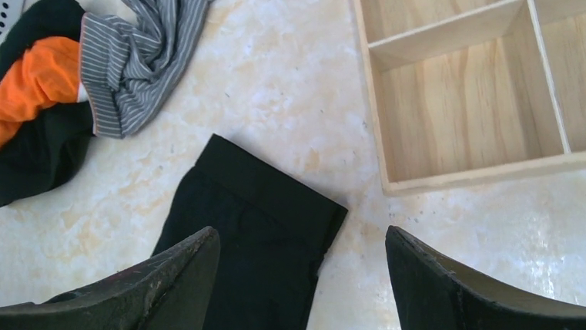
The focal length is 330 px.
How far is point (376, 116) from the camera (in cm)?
24.6
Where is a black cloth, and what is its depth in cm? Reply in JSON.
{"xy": [38, 161], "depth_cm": 44.3}
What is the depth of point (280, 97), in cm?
33.4
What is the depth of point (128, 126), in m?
0.388
